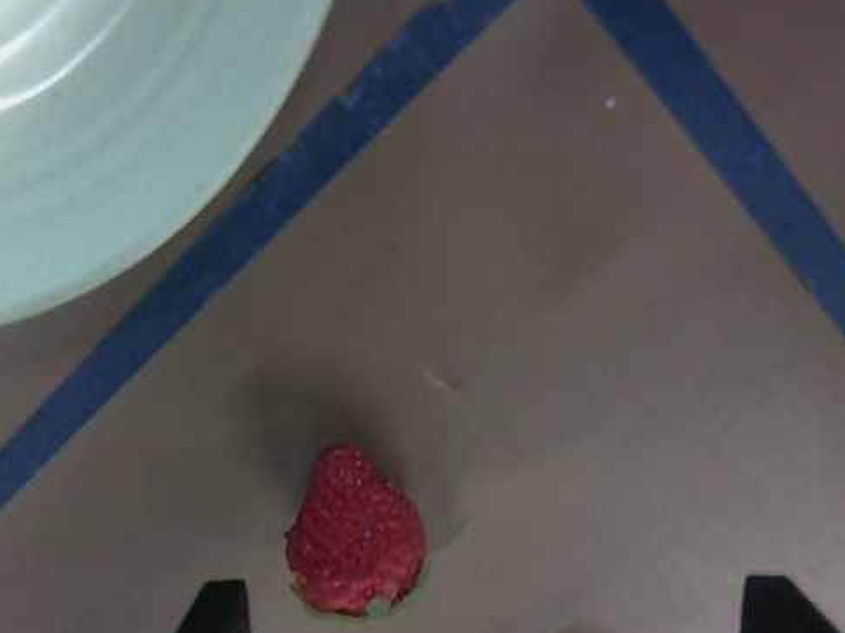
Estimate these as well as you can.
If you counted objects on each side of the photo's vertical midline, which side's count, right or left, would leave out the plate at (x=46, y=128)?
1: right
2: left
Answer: 1
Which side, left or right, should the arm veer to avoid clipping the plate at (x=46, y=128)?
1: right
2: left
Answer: 1
